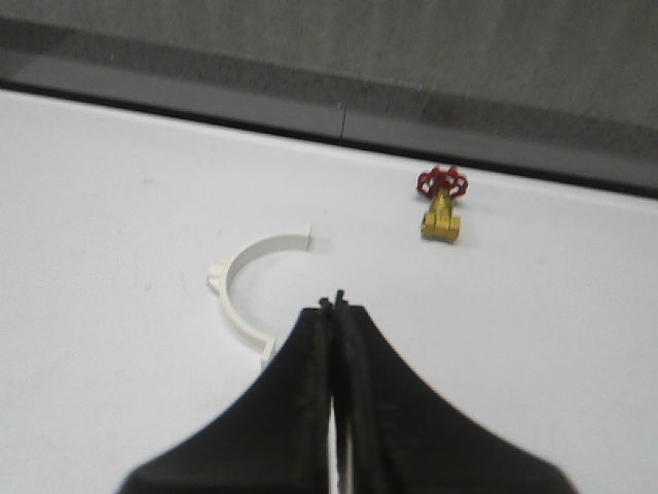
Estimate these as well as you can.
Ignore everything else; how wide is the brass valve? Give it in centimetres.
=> 3.0 centimetres.
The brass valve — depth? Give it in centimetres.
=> 48.6 centimetres.
